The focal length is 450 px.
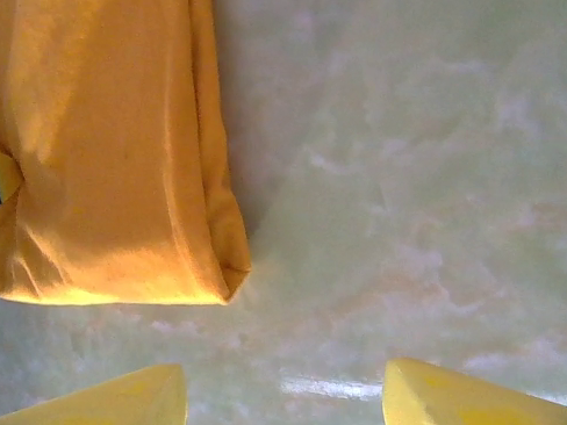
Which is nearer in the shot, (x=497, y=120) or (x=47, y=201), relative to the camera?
(x=497, y=120)

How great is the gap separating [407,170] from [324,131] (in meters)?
0.04

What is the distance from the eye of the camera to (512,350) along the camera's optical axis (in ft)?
0.60

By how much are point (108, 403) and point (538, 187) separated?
0.16 m

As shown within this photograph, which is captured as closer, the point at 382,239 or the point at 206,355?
the point at 382,239

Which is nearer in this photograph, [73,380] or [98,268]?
[98,268]

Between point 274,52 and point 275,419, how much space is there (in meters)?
0.19

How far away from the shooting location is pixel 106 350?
0.30 metres

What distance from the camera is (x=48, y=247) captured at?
250mm

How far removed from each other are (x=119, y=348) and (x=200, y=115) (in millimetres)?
171

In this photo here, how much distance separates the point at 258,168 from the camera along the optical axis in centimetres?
22.3

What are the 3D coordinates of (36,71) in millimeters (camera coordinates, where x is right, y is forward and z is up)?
(-135, 242, 77)

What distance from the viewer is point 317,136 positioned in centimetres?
20.6

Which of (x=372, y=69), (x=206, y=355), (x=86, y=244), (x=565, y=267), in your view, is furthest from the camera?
(x=206, y=355)

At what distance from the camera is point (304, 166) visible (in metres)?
0.21

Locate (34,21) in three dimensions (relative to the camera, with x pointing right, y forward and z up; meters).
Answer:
(-0.133, 0.235, 0.102)

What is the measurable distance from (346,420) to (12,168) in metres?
0.24

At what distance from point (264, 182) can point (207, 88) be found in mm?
52

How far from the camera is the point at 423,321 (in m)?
0.20

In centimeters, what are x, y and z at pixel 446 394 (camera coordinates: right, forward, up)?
(2.7, 7.5, -3.0)

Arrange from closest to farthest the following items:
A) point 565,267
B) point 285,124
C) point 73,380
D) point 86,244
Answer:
point 565,267 → point 285,124 → point 86,244 → point 73,380

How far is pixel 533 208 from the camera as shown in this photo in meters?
0.17

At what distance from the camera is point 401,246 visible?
0.20 m
